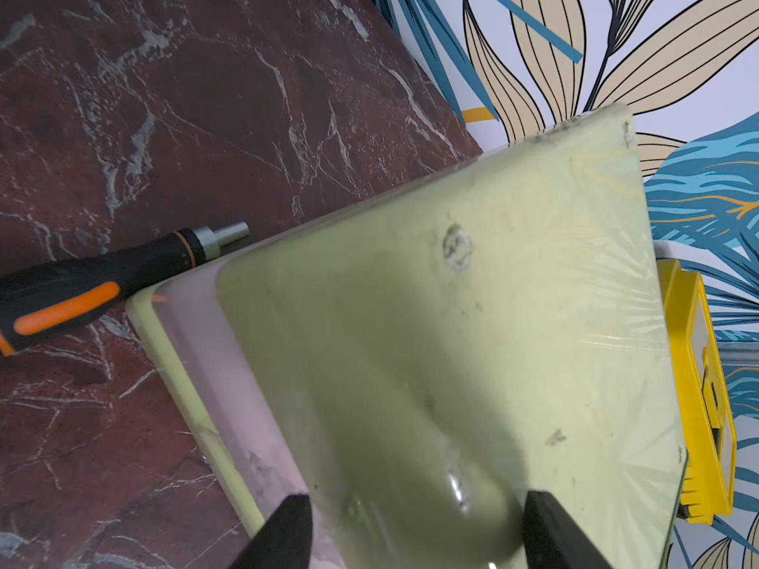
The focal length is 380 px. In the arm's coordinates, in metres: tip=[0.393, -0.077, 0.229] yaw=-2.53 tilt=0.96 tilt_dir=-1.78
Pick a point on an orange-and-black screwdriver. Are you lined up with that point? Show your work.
Orange-and-black screwdriver: at (26, 307)
Where the gripper would land if it went straight down: (415, 508)
Gap right in the image ≈ -0.072 m
Gap up in the image ≈ 0.054 m
Image right, in the arm's axes = (cos(yaw), sin(yaw)) = (cos(-2.53), sin(-2.53)) = (-0.819, -0.574)
Image up, in the arm's axes = (-sin(yaw), cos(yaw)) = (0.574, -0.819)
Move = gap right × image right + gap up × image up = -0.072 × (-0.819, -0.574) + 0.054 × (0.574, -0.819) = (0.090, -0.003) m
Goal = tip + move = (0.393, -0.077) + (0.090, -0.003) = (0.483, -0.080) m
Length of the move = √(0.090² + (-0.003)²) = 0.090 m
Lined up (within 0.02 m)? 0.090 ≥ 0.02, so no
